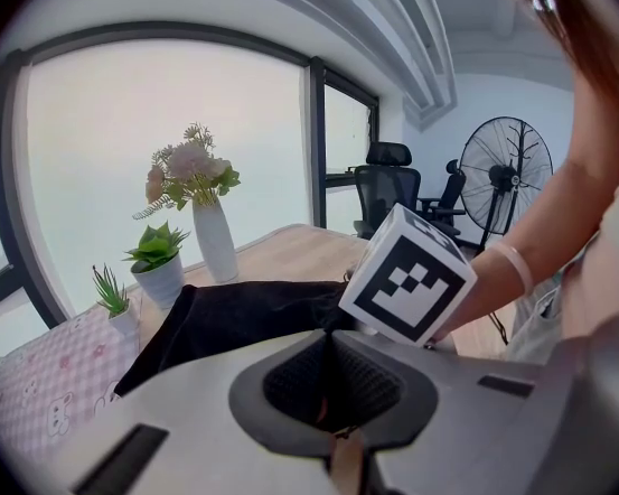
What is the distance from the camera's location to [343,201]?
1499 millimetres

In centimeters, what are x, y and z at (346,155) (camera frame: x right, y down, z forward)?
(32.1, -84.0, 138.6)

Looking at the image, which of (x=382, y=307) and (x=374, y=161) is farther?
(x=374, y=161)

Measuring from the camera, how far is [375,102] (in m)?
1.369

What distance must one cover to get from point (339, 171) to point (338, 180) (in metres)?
0.100

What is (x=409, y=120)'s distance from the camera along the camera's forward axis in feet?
5.068

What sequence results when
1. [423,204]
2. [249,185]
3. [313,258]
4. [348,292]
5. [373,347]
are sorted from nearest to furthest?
[373,347] → [348,292] → [313,258] → [249,185] → [423,204]

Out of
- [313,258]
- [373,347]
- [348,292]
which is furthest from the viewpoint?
[313,258]

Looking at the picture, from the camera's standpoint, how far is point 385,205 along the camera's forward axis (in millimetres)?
1149

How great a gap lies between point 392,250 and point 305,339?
0.072m

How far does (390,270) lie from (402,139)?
6.488ft

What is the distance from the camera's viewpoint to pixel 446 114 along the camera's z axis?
1555mm

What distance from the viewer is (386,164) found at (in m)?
1.095

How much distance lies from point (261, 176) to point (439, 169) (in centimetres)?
248.2

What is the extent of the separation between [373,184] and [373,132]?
2.971 ft

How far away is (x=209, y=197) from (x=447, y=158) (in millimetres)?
2858

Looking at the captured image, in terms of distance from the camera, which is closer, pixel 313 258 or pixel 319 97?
pixel 313 258

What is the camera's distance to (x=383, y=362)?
6.3 cm

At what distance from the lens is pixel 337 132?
4.029ft

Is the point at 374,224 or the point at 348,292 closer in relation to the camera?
the point at 348,292

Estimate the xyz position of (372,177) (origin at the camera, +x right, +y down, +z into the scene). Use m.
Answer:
(0.447, -0.511, 1.113)

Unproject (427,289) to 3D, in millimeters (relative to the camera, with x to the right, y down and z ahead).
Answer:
(68, 25, 84)

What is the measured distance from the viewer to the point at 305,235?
621 millimetres
